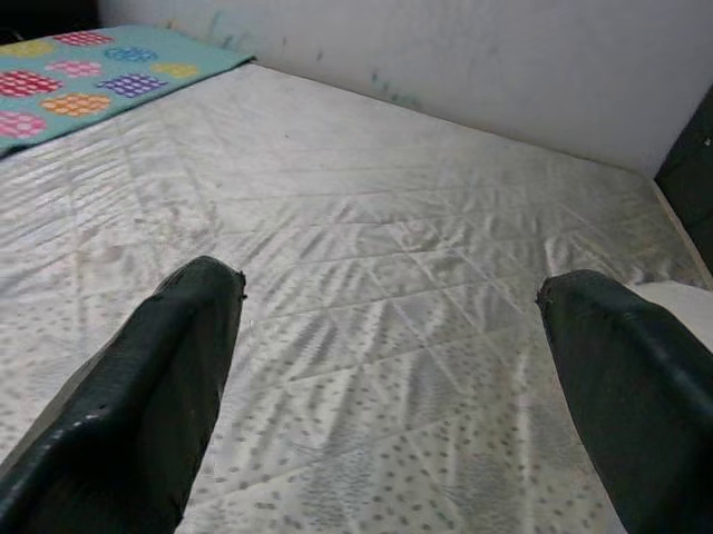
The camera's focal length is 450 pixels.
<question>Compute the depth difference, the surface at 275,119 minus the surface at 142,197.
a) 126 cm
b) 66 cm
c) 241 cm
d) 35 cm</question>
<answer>d)</answer>
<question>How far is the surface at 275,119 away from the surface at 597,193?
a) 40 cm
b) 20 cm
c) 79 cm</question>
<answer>c)</answer>
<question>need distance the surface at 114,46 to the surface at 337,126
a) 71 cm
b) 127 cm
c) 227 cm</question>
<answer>a)</answer>
